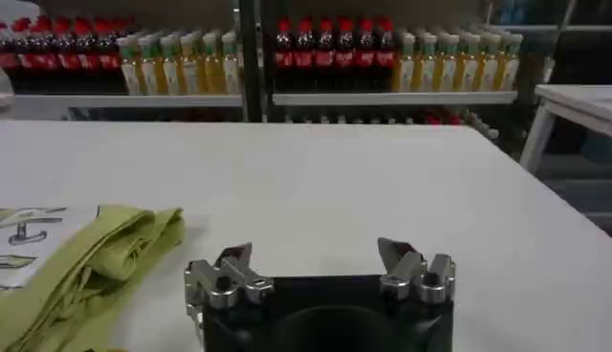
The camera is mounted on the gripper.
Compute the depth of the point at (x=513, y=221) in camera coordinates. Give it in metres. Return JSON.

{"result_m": 0.375}

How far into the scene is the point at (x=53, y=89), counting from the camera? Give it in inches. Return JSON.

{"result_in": 45.2}

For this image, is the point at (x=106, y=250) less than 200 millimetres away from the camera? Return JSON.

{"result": false}

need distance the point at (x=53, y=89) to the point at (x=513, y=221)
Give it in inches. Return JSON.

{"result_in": 57.8}

